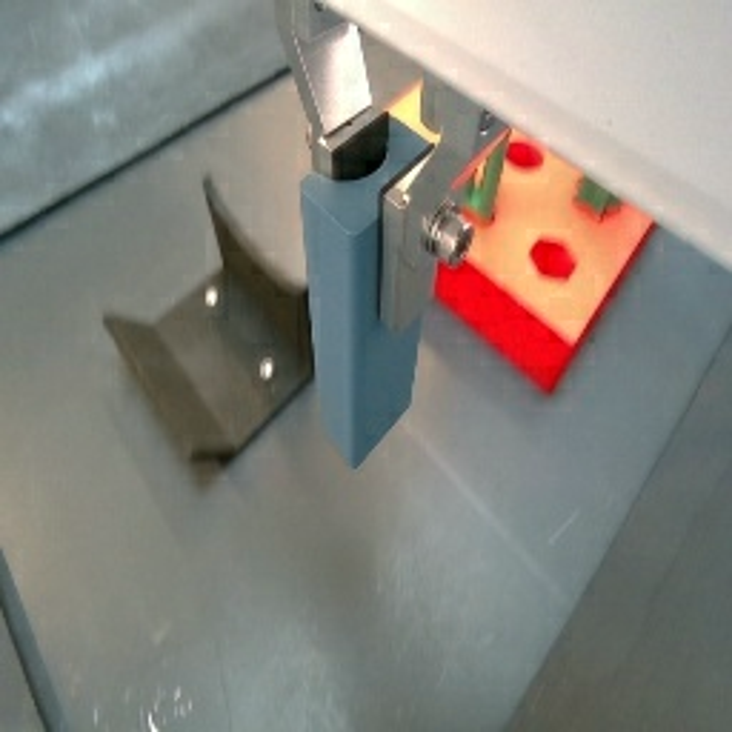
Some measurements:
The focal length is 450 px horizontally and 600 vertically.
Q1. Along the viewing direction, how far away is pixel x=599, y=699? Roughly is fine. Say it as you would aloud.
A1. Twenty-two centimetres.

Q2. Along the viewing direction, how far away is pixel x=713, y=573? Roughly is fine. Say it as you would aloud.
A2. Twenty-three centimetres.

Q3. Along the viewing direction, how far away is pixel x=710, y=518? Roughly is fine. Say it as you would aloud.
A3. Twenty-five centimetres.

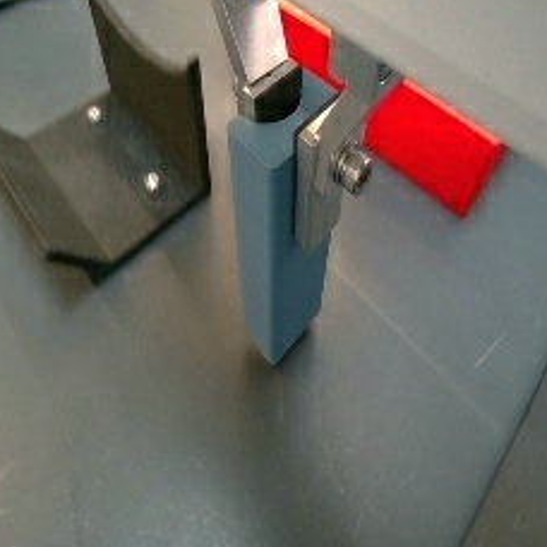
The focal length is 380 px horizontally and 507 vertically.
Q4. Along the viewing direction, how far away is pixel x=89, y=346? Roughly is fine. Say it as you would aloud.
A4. Twenty-one centimetres.

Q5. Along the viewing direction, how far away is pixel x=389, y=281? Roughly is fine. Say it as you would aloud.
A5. Twenty-three centimetres.

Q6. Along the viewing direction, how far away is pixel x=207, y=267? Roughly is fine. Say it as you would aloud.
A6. Twenty-three centimetres.

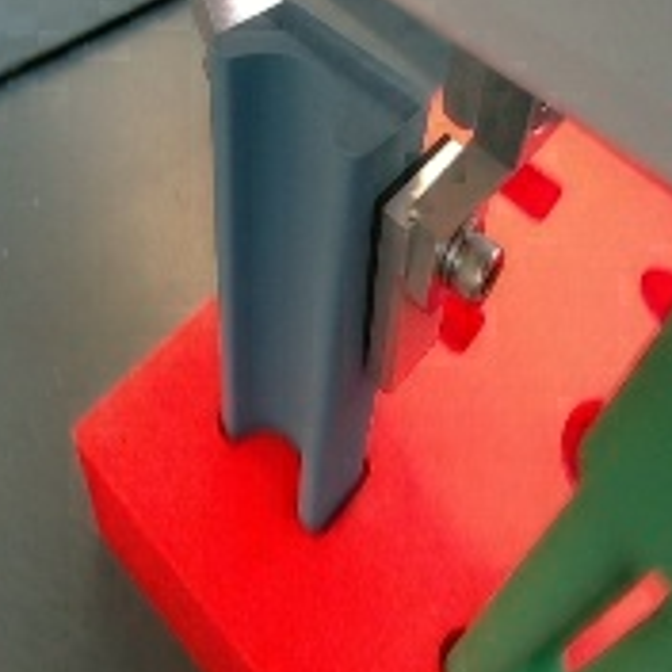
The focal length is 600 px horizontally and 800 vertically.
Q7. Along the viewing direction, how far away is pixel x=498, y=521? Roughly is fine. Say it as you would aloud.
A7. Seventeen centimetres.

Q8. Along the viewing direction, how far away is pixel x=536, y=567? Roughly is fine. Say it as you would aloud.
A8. Eleven centimetres.

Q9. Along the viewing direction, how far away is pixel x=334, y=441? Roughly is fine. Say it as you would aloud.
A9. Fourteen centimetres.

